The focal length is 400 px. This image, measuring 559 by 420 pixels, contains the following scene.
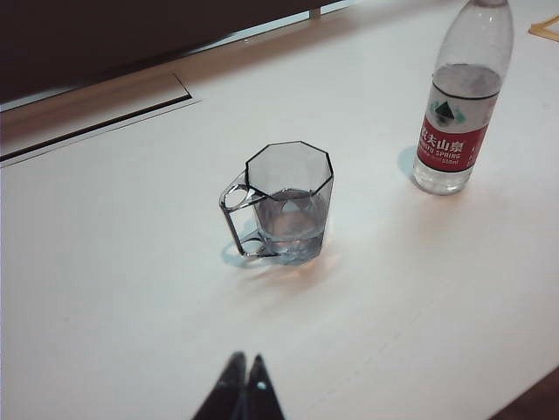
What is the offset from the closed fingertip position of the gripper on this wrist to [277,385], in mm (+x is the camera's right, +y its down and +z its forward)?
(1, 105, 231)

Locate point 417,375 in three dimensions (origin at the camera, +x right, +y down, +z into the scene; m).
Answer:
(0.106, 0.134, 0.324)

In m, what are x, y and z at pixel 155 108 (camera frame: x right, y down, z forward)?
(-0.203, -0.159, 0.618)

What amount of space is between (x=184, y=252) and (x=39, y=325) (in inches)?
5.82

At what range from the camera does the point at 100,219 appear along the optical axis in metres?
0.466

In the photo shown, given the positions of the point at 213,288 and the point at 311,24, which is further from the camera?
the point at 311,24

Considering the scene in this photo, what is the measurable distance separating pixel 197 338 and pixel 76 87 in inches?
20.80

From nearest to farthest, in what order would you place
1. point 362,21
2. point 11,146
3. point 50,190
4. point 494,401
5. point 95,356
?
1. point 494,401
2. point 95,356
3. point 50,190
4. point 11,146
5. point 362,21

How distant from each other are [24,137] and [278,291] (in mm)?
467

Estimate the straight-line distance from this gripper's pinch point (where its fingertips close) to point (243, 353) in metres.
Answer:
0.266

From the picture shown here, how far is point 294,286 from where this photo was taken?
38.9 cm

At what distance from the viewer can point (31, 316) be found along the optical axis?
38.4 centimetres

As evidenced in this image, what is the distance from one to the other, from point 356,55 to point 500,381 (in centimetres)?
55.5

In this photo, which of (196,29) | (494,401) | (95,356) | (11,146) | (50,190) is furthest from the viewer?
(196,29)

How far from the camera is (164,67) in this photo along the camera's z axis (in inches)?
27.70

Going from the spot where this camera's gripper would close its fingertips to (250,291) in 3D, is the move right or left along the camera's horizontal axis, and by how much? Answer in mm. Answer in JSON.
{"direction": "left", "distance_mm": 27}

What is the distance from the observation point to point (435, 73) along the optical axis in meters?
0.384

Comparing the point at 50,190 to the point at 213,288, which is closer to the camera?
the point at 213,288

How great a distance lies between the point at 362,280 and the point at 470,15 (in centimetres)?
25.3

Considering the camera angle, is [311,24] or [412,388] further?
[311,24]

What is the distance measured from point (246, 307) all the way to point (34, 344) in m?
0.195

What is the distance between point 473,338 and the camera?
0.343m

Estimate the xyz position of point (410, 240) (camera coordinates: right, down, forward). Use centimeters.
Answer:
(13.0, 3.0, 41.8)

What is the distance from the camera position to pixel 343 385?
323mm

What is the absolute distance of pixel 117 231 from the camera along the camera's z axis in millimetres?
452

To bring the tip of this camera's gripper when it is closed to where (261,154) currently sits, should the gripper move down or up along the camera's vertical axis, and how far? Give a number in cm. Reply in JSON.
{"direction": "up", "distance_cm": 9.1}

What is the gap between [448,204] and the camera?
449mm
